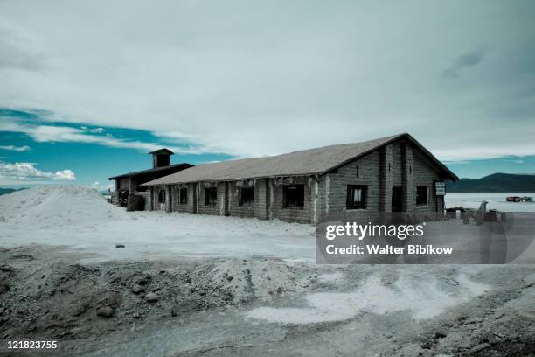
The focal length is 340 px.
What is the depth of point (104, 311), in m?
6.34
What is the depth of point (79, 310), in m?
6.46
